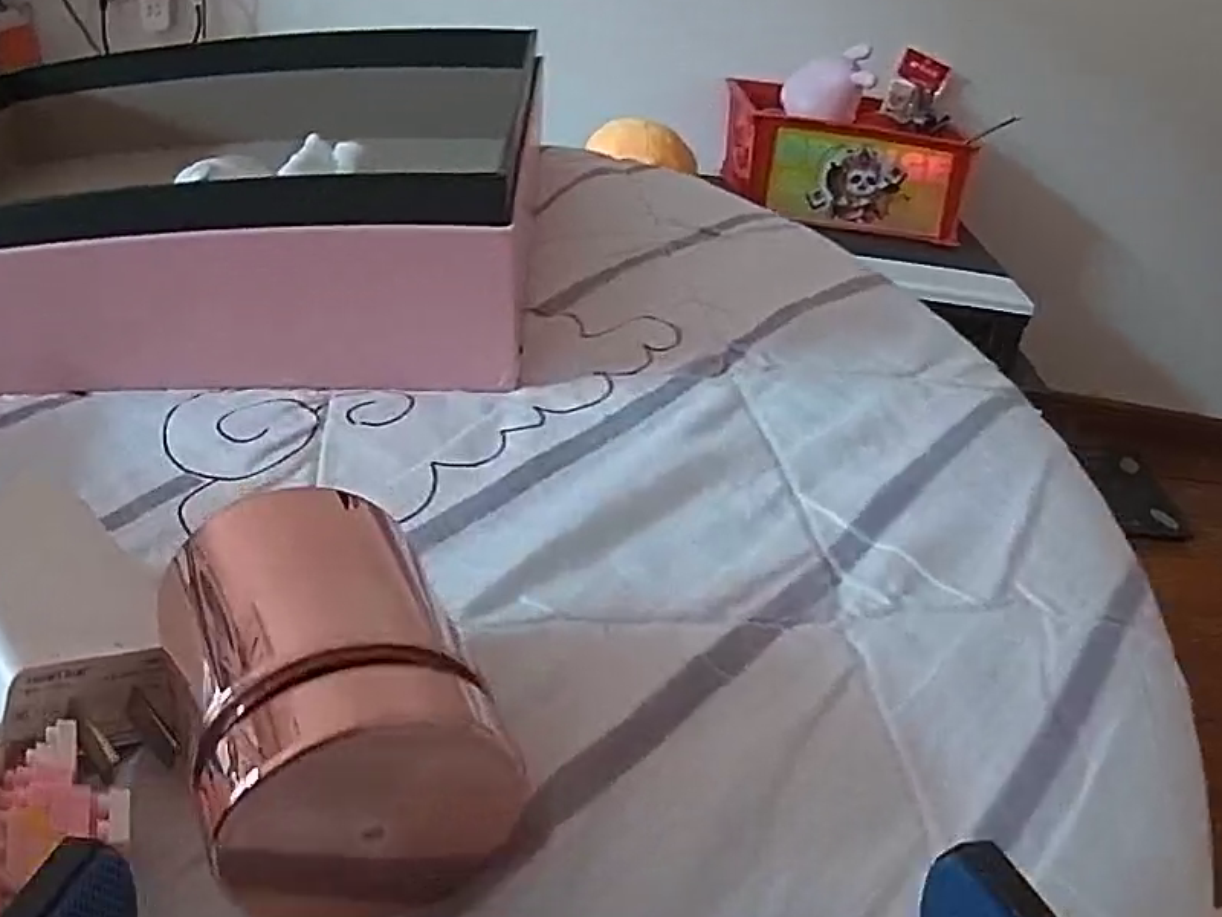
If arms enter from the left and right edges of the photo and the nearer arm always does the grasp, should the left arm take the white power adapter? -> yes
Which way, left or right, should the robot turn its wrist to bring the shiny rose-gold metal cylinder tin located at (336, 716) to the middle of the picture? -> left
